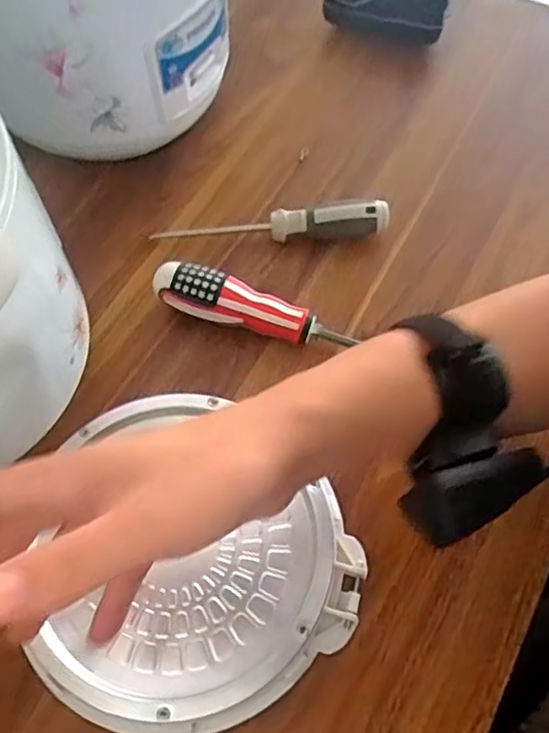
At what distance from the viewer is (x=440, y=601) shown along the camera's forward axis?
0.367m

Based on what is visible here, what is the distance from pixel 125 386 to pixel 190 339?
0.191ft

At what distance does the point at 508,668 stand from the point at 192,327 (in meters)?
0.294

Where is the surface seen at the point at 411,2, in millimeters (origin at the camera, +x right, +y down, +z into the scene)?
(120, -320, 570)

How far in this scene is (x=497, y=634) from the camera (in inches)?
14.17

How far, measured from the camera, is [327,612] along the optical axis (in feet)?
1.135

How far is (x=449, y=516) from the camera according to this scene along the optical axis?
275 mm

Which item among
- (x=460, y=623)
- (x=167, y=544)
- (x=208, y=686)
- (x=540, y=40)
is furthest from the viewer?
(x=540, y=40)

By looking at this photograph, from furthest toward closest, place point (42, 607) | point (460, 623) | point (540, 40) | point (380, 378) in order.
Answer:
point (540, 40) > point (460, 623) > point (380, 378) > point (42, 607)

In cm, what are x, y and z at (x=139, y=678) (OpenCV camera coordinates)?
(-7.3, 16.9, 33.0)

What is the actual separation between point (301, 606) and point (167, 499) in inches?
6.32

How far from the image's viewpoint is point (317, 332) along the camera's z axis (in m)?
0.434

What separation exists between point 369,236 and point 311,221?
4.5 cm

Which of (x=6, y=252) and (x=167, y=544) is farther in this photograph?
(x=6, y=252)

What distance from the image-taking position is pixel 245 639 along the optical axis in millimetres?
338

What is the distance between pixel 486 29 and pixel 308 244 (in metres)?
0.273

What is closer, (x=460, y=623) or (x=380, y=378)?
(x=380, y=378)

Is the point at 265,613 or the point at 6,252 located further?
the point at 265,613

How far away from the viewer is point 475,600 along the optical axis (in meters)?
0.368

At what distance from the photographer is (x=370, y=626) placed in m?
0.357

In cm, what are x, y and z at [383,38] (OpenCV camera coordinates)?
(9.8, -29.7, 58.4)

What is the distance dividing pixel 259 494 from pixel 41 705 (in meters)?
0.210

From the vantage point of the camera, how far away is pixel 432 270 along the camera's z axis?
472 mm
